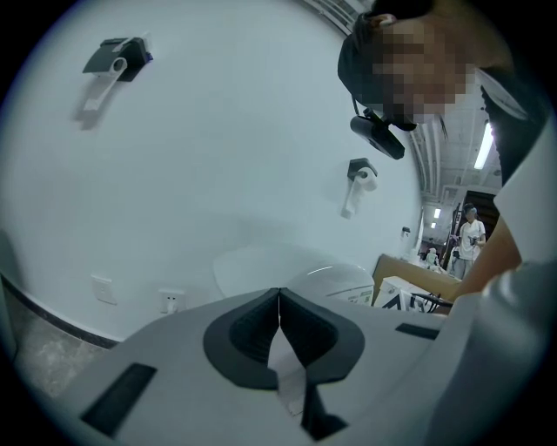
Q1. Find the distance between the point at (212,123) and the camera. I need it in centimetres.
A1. 30.4 cm.

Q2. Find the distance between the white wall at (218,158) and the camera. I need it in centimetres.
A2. 33.5 cm.

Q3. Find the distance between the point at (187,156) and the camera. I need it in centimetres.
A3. 29.5 cm.

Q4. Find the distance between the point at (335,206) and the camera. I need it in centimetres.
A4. 60.1 cm.

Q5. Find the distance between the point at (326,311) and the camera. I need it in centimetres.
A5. 6.8 cm.

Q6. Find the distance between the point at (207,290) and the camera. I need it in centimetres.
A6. 37.8 cm.

